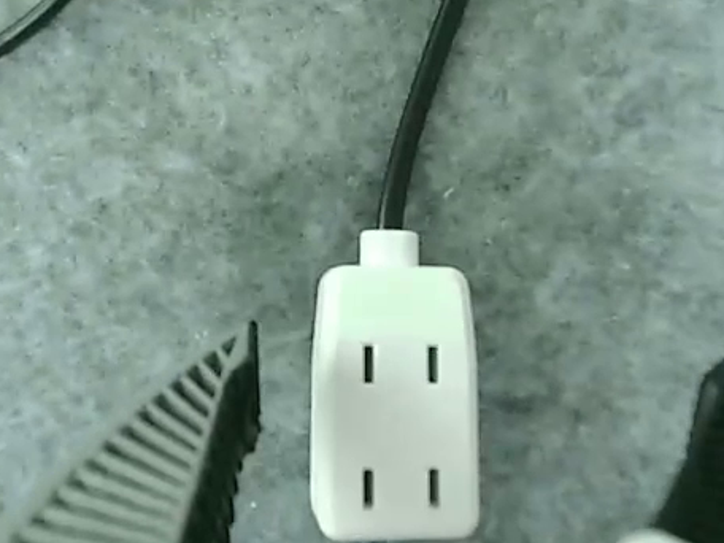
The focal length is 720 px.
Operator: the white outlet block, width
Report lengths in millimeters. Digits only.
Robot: 28
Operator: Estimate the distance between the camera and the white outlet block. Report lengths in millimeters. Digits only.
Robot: 121
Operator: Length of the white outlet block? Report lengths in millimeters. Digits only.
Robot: 52
